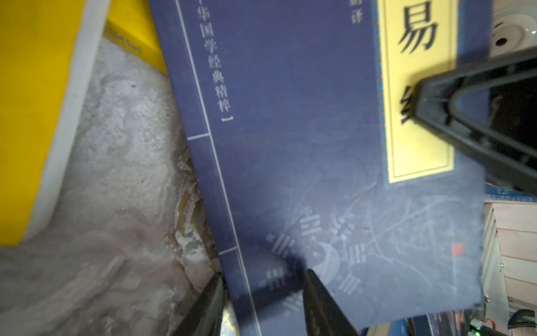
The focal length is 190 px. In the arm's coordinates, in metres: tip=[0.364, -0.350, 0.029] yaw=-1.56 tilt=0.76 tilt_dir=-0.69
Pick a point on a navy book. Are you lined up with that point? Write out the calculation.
Navy book: at (305, 159)
Going straight down, the gripper lands at: (264, 277)
Gap right in the image ≈ 0.008 m
Gap up in the image ≈ 0.055 m
Image right, in the arm's axes = (cos(yaw), sin(yaw)) = (cos(-1.56), sin(-1.56)) = (0.011, -1.000)
Image up, in the arm's axes = (-sin(yaw), cos(yaw)) = (1.000, 0.011)
Move = gap right × image right + gap up × image up = 0.008 × (0.011, -1.000) + 0.055 × (1.000, 0.011) = (0.055, -0.007) m
Goal = tip + move = (0.364, -0.350) + (0.055, -0.007) = (0.419, -0.357) m
Distance to move = √(0.055² + (-0.007)²) = 0.055 m
Lined up (within 0.02 m)? 0.055 ≥ 0.02, so no
